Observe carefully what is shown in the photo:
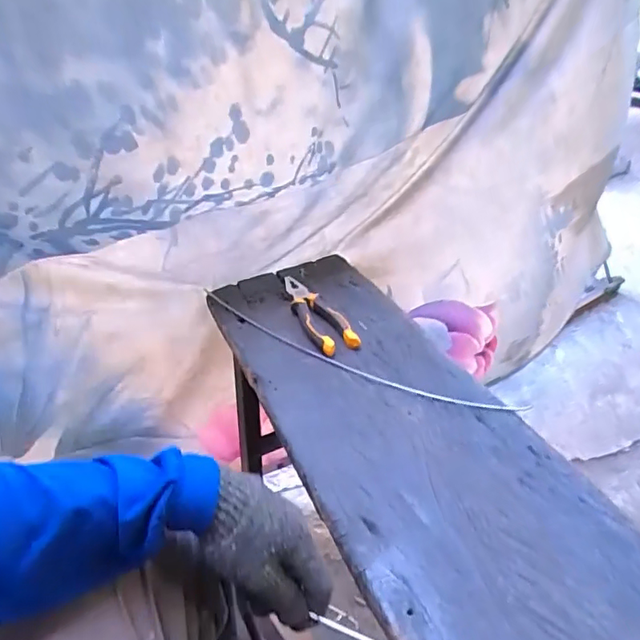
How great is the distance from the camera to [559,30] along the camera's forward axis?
2.923 ft

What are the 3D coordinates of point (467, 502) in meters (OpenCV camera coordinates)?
(0.146, 0.181, 0.527)

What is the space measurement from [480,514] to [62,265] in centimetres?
54.4

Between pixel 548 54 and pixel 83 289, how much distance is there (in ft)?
2.719

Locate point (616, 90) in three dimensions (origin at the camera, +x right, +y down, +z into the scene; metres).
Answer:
(0.557, -0.432, 0.997)

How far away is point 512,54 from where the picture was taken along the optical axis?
0.870 m

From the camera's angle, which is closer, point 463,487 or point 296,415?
point 463,487

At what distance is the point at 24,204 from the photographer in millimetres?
566

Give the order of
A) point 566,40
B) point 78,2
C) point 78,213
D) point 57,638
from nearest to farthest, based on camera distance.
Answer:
point 57,638 < point 78,2 < point 78,213 < point 566,40

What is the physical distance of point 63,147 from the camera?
22.08 inches

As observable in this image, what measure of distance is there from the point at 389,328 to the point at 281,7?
0.432m

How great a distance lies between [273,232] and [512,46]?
499 millimetres

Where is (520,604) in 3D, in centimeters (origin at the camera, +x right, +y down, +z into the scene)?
(16.6, 23.6, 43.9)

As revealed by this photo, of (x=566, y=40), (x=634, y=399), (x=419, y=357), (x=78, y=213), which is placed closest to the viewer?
(x=78, y=213)

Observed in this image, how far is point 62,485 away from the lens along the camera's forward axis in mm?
378

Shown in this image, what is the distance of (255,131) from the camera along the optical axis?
27.28 inches

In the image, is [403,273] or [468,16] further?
[403,273]

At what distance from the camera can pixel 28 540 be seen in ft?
1.165

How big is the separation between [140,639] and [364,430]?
30.3 cm

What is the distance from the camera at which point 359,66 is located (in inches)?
28.94

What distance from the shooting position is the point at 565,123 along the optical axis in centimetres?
94.2

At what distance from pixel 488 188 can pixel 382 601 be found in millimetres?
707
